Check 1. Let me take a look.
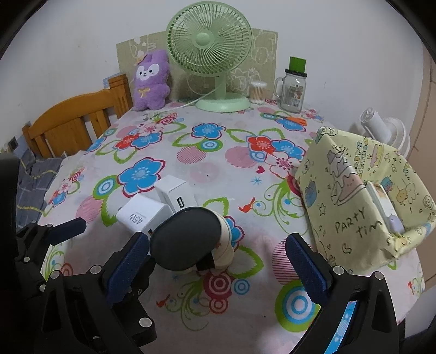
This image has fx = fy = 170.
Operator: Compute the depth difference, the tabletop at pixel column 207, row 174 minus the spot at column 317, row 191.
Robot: It's 8.7 centimeters farther away.
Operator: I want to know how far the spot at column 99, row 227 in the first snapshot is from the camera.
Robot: I'd say 18.5 centimeters.
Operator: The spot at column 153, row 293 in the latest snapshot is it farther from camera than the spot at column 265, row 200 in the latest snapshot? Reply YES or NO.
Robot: NO
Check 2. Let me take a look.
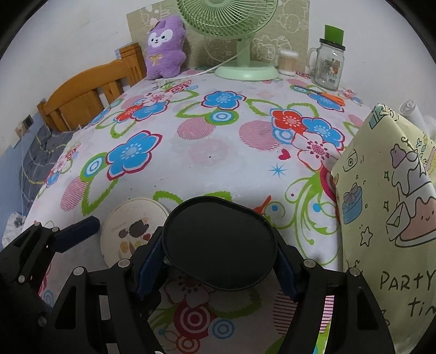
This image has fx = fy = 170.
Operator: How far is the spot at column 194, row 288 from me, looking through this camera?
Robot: 10.5 centimeters, roughly.
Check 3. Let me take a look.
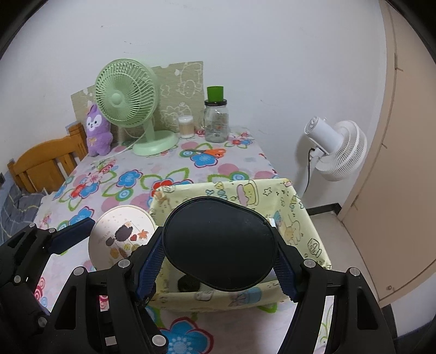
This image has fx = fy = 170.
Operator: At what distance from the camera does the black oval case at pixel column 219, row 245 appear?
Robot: Estimated at 9.7 centimeters.
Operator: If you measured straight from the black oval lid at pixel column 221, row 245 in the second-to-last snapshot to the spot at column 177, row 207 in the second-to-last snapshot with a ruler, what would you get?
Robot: Estimated: 3.9 centimeters.
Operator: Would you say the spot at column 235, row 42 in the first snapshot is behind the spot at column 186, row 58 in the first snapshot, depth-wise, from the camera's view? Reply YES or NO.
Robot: NO
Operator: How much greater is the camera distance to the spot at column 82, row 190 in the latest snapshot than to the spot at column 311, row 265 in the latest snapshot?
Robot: 32.0 centimeters more distance.
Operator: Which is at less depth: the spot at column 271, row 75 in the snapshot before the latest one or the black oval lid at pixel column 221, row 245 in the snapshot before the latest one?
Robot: Should be the black oval lid at pixel column 221, row 245 in the snapshot before the latest one.
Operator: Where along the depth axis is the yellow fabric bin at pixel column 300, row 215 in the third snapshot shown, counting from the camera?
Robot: That's 19.1 centimeters.
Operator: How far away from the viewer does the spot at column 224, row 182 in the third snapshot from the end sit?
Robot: Roughly 24.0 centimeters.
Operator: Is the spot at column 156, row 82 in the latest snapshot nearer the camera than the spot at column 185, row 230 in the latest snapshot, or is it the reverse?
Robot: The spot at column 185, row 230 in the latest snapshot is nearer.
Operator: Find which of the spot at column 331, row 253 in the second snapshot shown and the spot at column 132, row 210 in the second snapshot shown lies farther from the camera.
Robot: That's the spot at column 132, row 210 in the second snapshot shown.
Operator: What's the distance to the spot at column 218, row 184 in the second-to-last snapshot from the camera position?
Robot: Around 15.9 centimeters.
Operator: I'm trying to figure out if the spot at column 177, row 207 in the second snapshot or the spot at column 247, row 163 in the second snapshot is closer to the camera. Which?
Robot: The spot at column 177, row 207 in the second snapshot, by the look of it.
